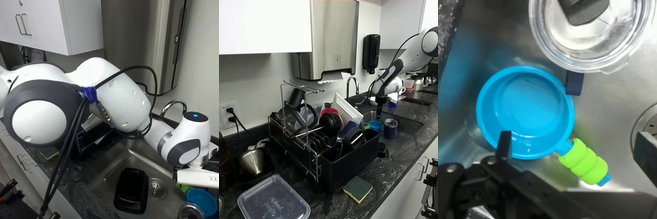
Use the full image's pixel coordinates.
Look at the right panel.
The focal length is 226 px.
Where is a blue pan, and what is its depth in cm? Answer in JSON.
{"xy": [524, 111], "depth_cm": 31.3}
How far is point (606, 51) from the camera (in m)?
0.175
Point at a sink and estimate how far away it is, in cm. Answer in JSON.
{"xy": [606, 101], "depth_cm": 29.9}
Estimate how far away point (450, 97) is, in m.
0.223
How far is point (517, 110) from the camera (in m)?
0.315
